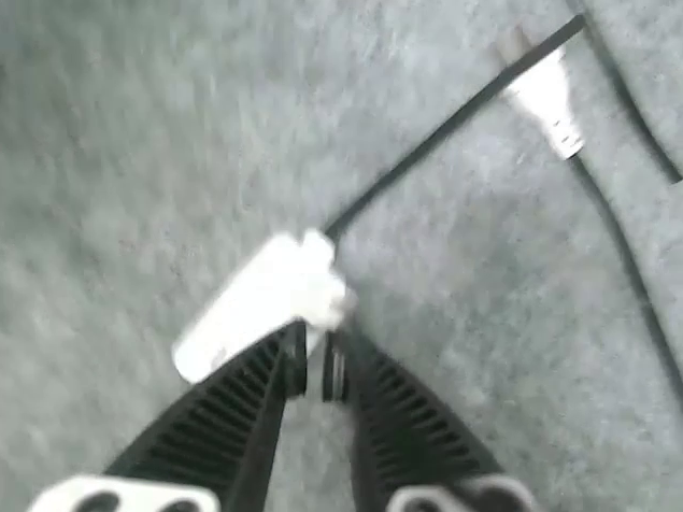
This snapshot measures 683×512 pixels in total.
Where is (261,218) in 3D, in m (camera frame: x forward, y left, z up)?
(0.163, 0.027, 0.012)

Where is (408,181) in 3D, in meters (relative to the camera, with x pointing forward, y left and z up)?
(0.175, -0.024, 0.027)

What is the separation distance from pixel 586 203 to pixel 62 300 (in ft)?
0.620

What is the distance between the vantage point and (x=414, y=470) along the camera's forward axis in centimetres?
8.1

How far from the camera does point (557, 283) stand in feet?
0.612

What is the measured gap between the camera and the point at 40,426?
0.476 ft

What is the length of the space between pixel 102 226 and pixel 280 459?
9.3 centimetres

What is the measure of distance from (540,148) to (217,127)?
0.121 meters

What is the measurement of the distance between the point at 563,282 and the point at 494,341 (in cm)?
3.7

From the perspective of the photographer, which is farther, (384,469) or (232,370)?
(232,370)

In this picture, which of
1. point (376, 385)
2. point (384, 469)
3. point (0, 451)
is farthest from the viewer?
point (0, 451)

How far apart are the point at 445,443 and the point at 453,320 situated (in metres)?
0.093

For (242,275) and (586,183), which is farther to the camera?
(586,183)

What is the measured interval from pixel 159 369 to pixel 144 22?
0.111 meters

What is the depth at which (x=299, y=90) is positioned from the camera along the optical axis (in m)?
0.168

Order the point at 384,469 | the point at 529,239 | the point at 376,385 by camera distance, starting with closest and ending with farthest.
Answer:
the point at 384,469 → the point at 376,385 → the point at 529,239

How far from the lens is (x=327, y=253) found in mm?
167

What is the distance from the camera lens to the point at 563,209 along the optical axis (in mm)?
189

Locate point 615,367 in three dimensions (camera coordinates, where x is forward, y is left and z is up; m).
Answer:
(0.191, -0.109, -0.044)

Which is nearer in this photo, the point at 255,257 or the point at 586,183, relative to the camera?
the point at 255,257

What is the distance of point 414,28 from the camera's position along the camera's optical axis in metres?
0.179

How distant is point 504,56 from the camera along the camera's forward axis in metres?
0.187

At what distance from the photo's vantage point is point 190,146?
0.520 ft
